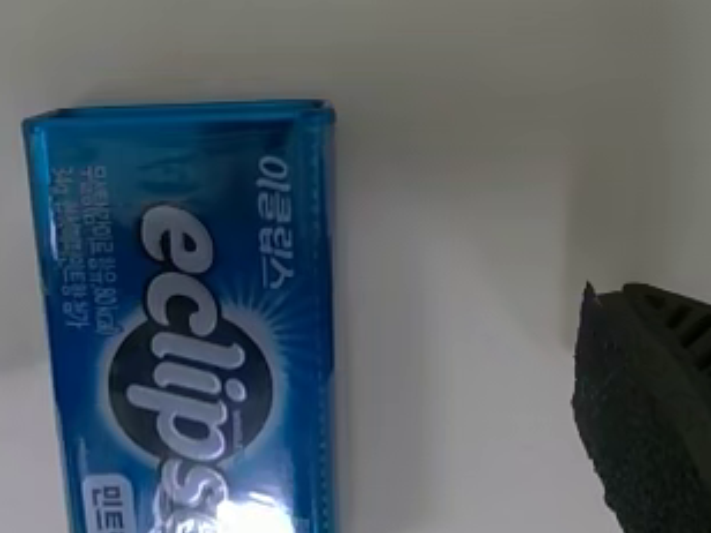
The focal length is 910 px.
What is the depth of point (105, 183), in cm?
11.1
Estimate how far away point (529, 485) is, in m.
0.146
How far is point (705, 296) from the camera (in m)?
0.139
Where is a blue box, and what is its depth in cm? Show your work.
Pixel: (183, 220)
Endpoints: (55, 386), (334, 377)
Size in the image = sqrt((334 - 55)**2 + (386 - 377)**2) = 279 px
Real size ~ 3.6 cm
Distance = focal length * real size / size in the image = 910 * 3.6 / 279 = 11.7 cm
